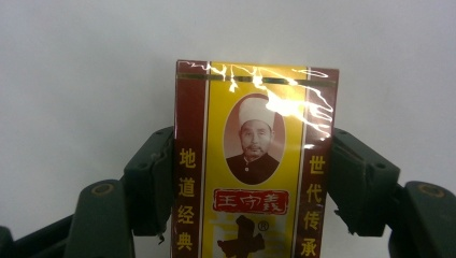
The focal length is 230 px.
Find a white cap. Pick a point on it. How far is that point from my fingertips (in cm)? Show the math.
Where the fingertips would meet: at (246, 142), depth ~ 11.2 cm
White cap: at (254, 111), depth ~ 8.0 cm
Forward = object depth - fingertip depth = 8.0 - 11.2 = -3.2 cm
Right of the fingertips ~ 0.0 cm
Down from the fingertips ~ -1.2 cm
Distance = sqrt(forward**2 + right**2 + down**2) = sqrt((-3.2)**2 + 0.0**2 + (-1.2)**2) = 3.4 cm
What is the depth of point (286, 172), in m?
0.08
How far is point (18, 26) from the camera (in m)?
0.11
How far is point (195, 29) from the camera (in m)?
0.11
